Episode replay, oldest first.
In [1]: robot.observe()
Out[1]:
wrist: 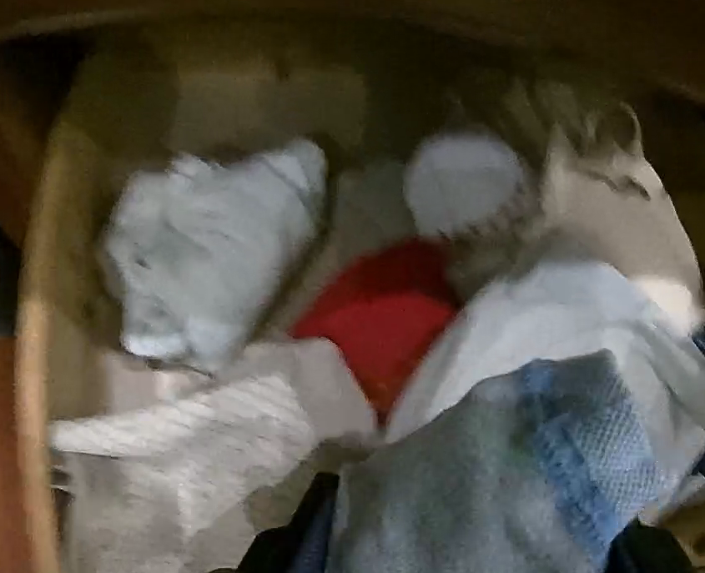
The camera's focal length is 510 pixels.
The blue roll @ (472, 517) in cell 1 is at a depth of nine centimetres.
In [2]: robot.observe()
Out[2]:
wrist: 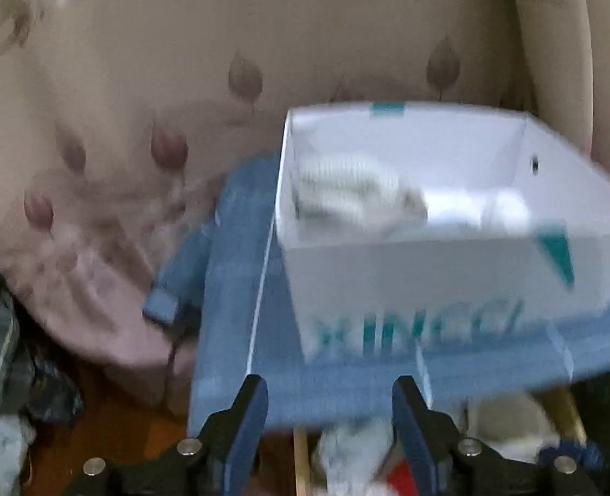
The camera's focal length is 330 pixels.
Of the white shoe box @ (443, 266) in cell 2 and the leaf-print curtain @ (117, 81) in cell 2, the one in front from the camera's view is the white shoe box.
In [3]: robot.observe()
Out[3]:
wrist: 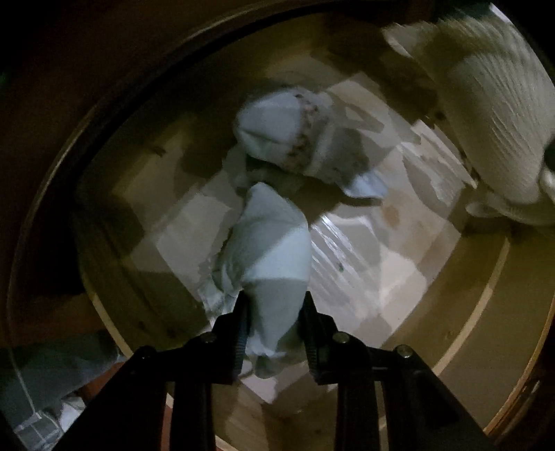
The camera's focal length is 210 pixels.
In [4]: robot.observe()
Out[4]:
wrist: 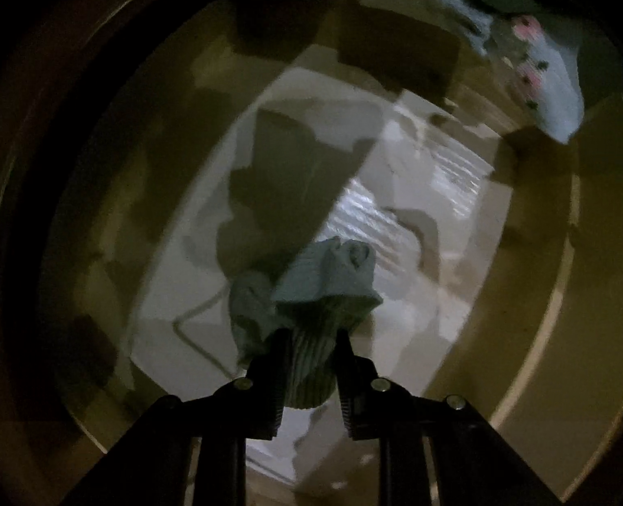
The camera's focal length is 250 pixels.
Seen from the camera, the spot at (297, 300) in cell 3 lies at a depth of eleven centimetres.
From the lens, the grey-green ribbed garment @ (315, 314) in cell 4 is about twelve centimetres away.
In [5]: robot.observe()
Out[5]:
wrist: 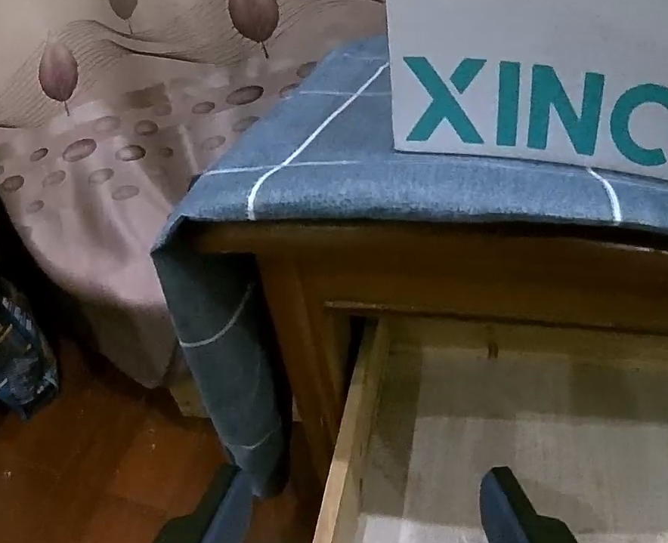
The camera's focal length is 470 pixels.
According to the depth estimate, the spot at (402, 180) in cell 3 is seventeen centimetres from the camera.
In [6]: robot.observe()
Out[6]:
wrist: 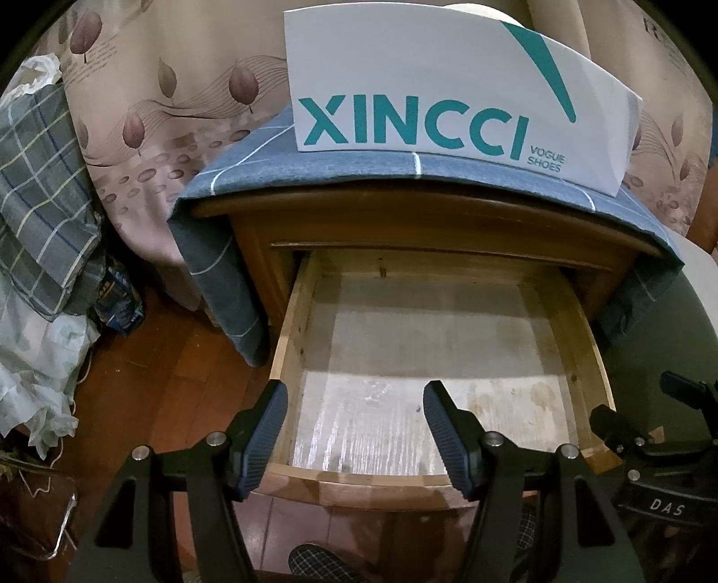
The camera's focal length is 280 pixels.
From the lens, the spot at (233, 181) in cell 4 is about fourteen centimetres away.
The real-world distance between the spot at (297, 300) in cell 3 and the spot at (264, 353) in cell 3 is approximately four centimetres.
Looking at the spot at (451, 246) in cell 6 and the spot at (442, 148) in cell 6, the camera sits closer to the spot at (442, 148) in cell 6.
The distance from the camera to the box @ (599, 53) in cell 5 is fourteen centimetres.
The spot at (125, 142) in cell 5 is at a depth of fifty-three centimetres.
